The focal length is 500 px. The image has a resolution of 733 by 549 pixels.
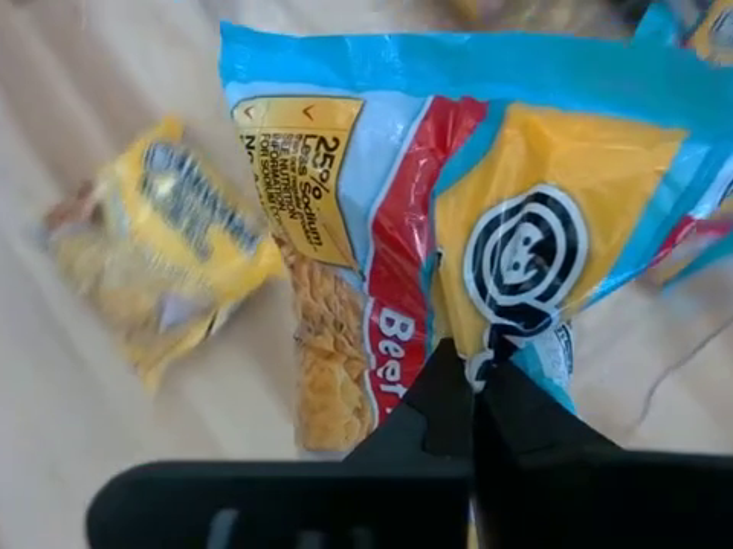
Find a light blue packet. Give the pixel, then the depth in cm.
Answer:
(526,229), 7.8 cm

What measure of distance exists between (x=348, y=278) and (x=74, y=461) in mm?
301

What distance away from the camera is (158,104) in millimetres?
361

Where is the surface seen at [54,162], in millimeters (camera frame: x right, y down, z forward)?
(-214, -77, 357)

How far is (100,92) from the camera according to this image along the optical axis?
0.364 m

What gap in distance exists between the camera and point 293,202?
112 millimetres

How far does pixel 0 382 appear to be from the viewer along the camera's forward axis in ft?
1.096

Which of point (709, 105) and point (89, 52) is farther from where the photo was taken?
point (89, 52)

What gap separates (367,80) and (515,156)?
1.60 inches

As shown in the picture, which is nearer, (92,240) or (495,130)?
(495,130)

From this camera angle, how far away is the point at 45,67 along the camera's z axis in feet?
1.211

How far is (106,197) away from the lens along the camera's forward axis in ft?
1.028

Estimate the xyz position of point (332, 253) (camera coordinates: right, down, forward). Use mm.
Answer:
(-7, -5, 112)

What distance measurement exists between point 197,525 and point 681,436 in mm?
355

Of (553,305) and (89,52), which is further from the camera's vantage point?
(89,52)

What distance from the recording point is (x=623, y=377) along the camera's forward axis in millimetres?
311

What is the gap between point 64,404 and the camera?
0.329 metres

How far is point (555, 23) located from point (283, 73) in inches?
12.52
